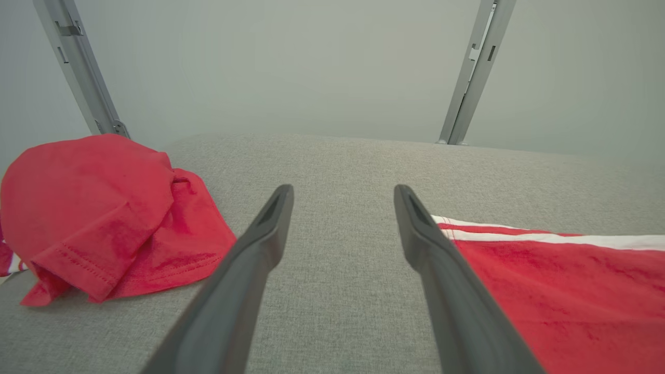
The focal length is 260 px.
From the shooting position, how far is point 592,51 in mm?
584

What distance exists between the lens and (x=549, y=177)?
14.33 inches

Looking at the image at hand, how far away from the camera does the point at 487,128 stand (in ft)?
2.370

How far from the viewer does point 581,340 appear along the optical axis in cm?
17.8

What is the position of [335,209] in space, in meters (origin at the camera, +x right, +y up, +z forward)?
(0.005, -0.034, 0.283)

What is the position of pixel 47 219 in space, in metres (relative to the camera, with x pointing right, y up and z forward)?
(-0.234, -0.034, 0.197)

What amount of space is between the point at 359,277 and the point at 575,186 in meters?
0.355

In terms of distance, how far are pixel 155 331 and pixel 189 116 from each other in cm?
70.5

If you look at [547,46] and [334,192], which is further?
[547,46]

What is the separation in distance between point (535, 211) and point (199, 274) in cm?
36.3

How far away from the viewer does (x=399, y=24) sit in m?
0.591

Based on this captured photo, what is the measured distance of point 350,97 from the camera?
696 mm

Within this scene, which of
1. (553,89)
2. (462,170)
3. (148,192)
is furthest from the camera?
(553,89)

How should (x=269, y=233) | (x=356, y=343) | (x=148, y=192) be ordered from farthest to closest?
(x=148, y=192)
(x=356, y=343)
(x=269, y=233)

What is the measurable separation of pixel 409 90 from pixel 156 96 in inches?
28.16

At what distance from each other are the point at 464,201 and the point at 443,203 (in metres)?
0.027

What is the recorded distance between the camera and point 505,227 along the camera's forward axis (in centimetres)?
26.4

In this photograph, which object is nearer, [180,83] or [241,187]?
[241,187]

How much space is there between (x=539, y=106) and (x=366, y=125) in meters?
0.473

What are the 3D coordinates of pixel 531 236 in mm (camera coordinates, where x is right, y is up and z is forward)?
(203, -59, 251)

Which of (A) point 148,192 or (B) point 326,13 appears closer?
(A) point 148,192

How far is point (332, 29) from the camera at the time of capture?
0.603m

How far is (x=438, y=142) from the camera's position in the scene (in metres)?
0.758
